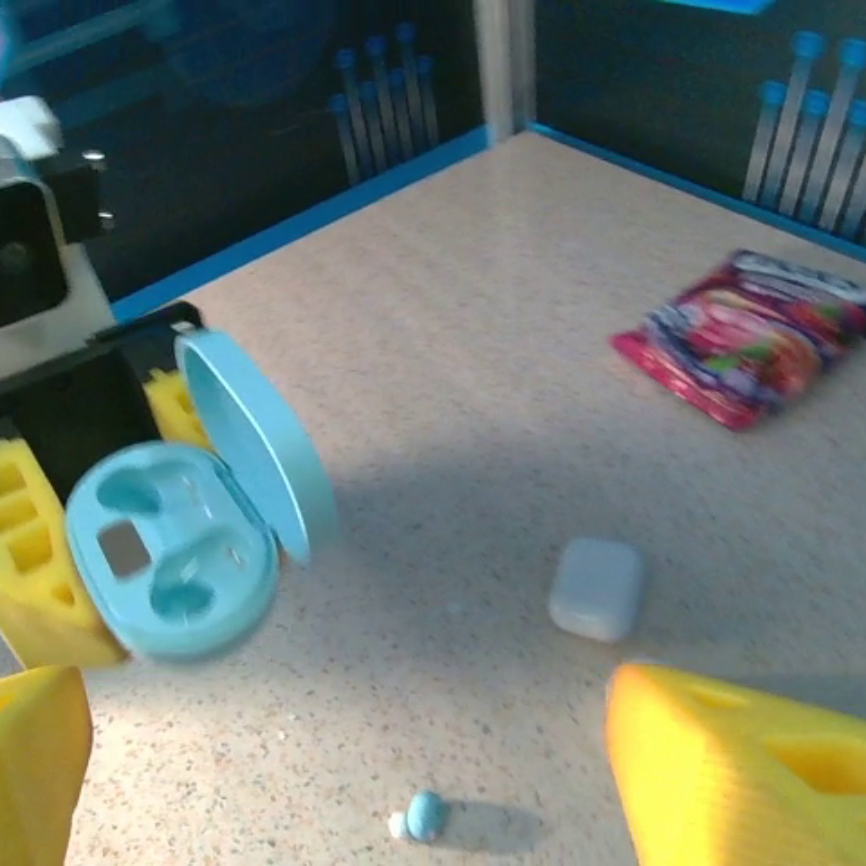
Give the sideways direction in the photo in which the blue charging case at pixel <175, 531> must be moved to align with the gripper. right
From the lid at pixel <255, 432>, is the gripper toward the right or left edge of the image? right
